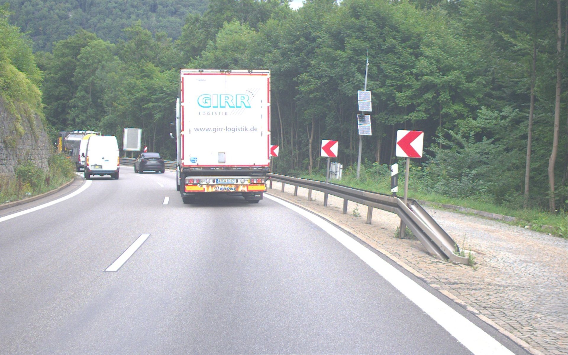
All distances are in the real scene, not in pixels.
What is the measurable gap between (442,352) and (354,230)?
483 inches

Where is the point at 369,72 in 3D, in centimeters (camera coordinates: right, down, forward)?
(597, -687, 6887)

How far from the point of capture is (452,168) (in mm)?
58942

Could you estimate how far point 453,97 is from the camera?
65.0 m

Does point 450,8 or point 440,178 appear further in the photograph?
point 450,8

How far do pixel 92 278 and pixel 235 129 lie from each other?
15.6 m

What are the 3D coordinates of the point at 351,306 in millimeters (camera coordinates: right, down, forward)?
(716, 1358, 10458)

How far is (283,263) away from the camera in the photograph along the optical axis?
47.6ft

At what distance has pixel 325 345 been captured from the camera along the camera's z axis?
824 centimetres

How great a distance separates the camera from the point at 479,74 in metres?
67.9

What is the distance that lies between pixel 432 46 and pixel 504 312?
192 feet

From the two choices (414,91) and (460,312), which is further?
(414,91)

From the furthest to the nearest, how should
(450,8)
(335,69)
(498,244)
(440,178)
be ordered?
1. (450,8)
2. (335,69)
3. (440,178)
4. (498,244)

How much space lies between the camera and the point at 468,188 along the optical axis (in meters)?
46.8

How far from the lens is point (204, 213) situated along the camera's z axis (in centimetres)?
2616

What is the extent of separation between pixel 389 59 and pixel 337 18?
6.46 metres

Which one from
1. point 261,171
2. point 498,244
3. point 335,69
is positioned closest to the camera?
point 498,244

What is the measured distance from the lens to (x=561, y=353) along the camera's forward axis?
8117mm

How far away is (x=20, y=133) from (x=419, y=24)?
3518cm

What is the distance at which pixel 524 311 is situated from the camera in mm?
10648

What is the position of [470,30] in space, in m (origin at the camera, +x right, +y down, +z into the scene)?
(13.87, -10.53, 74.72)

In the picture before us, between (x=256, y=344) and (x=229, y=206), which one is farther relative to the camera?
(x=229, y=206)

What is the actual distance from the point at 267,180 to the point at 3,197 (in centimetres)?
776
